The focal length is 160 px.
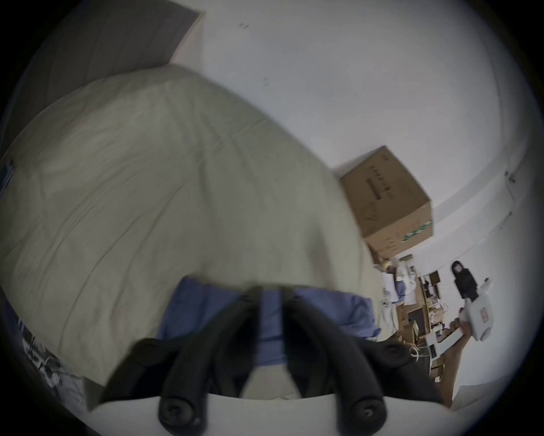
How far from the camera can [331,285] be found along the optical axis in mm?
431

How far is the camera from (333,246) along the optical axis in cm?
55.5

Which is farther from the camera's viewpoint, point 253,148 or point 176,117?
point 253,148

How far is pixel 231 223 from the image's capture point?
1.011 feet

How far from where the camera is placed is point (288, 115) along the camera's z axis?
902mm

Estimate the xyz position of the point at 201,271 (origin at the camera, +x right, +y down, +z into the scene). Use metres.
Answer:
(-0.107, 0.081, 0.222)

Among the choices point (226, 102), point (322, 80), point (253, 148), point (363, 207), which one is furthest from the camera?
point (363, 207)

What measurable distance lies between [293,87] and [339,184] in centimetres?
75.5

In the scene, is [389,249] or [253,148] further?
[389,249]

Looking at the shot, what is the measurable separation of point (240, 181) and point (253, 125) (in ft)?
1.35

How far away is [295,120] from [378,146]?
696mm

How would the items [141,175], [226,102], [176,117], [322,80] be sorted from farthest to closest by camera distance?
[322,80]
[226,102]
[176,117]
[141,175]

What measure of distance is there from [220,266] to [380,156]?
1312 mm

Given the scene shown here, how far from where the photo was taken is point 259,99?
82.2 centimetres

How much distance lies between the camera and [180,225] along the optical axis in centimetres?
23.4

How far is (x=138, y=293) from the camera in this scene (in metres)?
0.14

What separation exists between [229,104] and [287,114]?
1.421 feet

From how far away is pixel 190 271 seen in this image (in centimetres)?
21.0

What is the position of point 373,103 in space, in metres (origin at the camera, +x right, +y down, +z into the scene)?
(0.684, -0.776, 0.759)

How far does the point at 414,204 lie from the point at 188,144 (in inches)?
42.32

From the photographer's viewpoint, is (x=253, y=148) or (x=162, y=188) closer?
(x=162, y=188)

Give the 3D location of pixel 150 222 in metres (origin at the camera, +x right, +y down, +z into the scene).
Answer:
(-0.186, 0.006, 0.200)

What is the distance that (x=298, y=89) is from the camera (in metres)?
0.77
